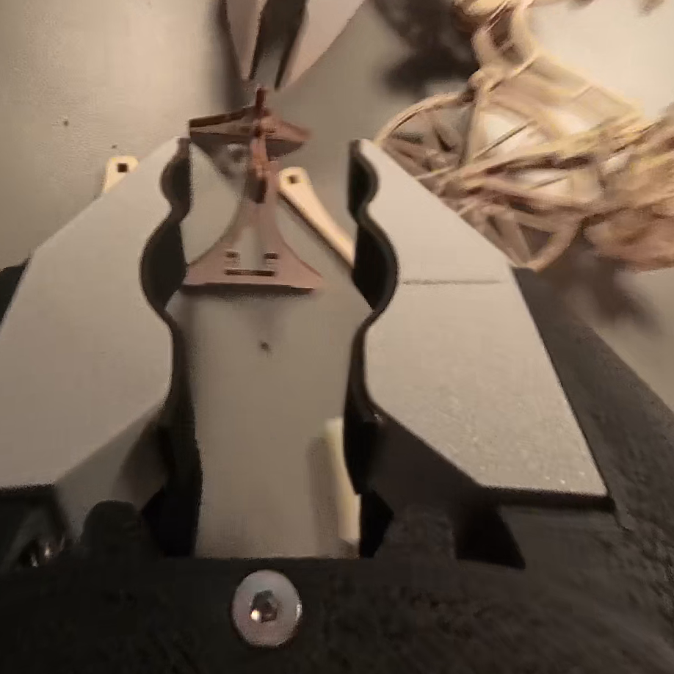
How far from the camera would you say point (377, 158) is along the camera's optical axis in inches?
4.73

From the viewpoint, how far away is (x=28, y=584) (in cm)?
5.6

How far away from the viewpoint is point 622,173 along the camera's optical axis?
0.174 m

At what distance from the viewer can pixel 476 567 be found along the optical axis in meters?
0.061

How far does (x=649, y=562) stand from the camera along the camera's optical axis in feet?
0.221

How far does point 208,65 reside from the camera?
0.188m

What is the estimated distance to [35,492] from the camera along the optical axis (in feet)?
0.215

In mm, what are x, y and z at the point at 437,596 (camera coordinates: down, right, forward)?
(20, 8, 59)

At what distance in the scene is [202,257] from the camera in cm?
16.4

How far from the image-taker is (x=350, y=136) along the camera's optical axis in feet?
0.642
